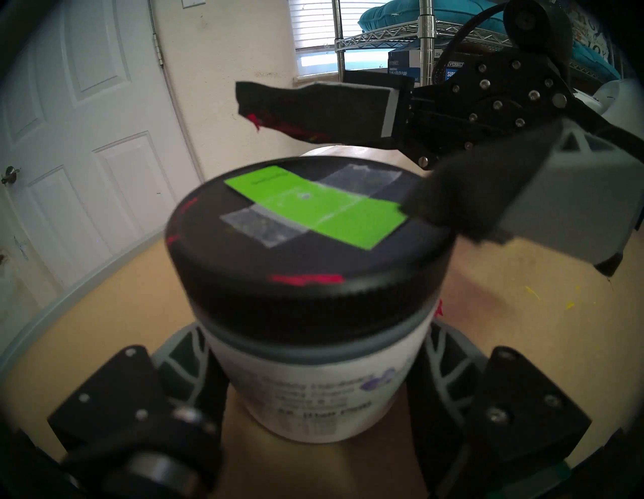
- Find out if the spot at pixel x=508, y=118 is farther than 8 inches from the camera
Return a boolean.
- false
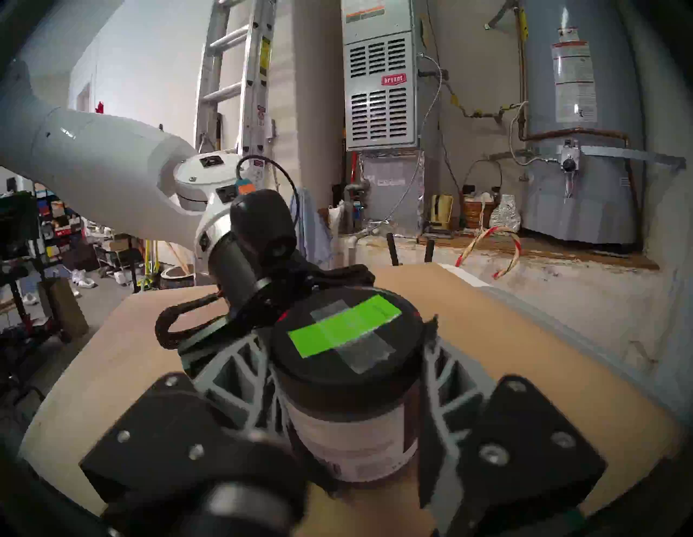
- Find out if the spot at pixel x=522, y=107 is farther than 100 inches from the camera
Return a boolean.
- false
